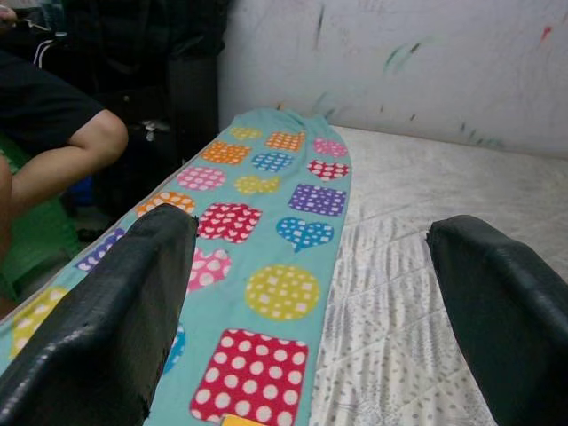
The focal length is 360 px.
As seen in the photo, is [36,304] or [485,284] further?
[36,304]

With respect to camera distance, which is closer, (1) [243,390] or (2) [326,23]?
(1) [243,390]

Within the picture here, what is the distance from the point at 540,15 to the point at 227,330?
50.20 inches

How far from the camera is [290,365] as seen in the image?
49.9cm

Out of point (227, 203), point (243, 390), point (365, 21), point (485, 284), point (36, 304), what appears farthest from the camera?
point (365, 21)

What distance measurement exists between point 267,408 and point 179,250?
16.98 inches

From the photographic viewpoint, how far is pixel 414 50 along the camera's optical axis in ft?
4.009

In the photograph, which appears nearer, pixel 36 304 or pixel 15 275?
pixel 36 304

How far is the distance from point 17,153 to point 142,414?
110.5cm

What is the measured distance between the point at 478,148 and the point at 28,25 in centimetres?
154.0

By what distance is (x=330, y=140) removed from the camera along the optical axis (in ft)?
3.926

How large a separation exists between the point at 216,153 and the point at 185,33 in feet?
1.157

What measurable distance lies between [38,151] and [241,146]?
52.3cm

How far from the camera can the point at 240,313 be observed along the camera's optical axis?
0.570 meters

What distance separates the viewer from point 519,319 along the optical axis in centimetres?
6.6

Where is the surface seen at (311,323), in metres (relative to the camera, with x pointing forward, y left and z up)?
(0.563, -0.042, -0.177)

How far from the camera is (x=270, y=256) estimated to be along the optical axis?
0.689 meters

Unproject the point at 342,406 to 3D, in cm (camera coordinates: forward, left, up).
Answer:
(45.7, -7.2, -24.8)

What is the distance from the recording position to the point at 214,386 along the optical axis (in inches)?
18.34

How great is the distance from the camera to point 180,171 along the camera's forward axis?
3.105 feet

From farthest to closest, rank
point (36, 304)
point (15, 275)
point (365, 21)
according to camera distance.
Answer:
1. point (365, 21)
2. point (15, 275)
3. point (36, 304)

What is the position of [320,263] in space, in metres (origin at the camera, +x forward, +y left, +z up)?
(0.683, -0.068, -0.101)

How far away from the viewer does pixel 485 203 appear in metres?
0.936
